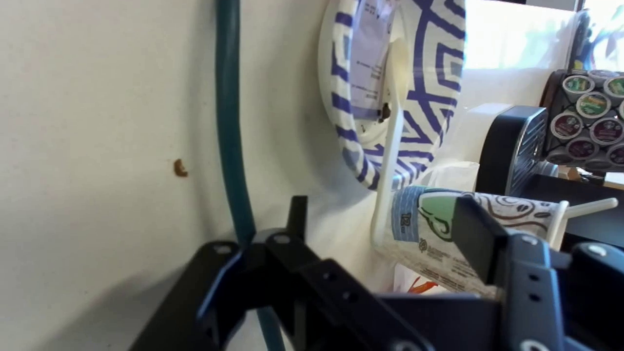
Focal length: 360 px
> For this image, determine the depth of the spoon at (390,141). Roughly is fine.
It's roughly 7 in from the lens.
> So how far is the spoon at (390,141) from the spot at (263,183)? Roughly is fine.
That's roughly 3 in.
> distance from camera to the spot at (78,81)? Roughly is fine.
The spot at (78,81) sits about 4 in away.
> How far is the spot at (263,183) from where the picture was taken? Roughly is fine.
Around 7 in.
